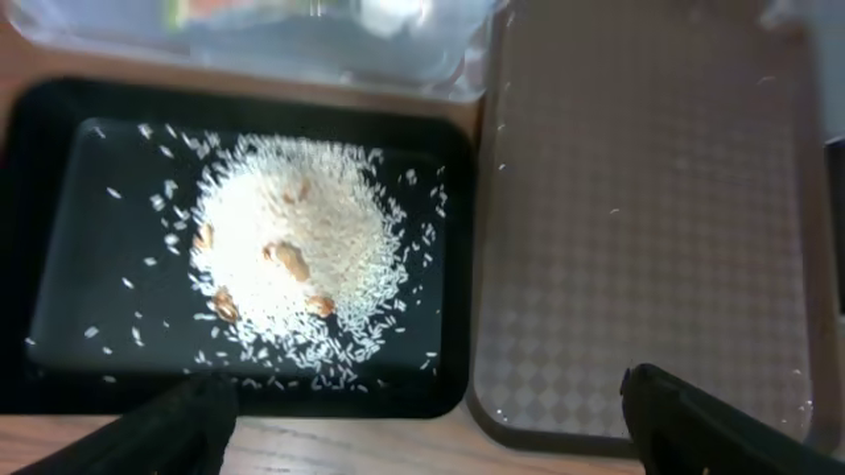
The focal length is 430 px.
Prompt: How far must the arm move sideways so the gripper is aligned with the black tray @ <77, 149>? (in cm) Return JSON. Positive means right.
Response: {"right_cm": -22.6}

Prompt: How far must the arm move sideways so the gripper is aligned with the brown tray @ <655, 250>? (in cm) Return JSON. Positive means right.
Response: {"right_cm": 17.8}

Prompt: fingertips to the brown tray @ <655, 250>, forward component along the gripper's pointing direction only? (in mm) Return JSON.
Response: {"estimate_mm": 223}

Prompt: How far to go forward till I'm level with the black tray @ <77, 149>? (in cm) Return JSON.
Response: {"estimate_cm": 20.1}

